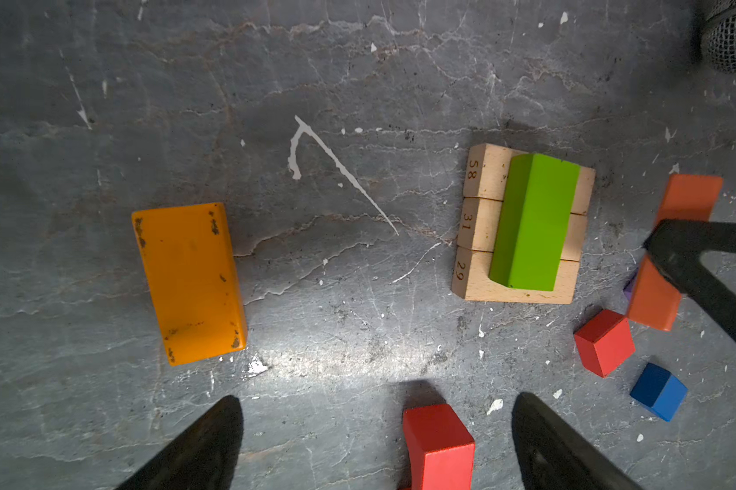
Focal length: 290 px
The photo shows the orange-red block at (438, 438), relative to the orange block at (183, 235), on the right.
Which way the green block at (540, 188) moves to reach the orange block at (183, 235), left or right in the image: left.
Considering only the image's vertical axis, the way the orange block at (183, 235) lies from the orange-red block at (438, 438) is up.
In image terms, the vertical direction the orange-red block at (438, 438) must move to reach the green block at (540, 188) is up.
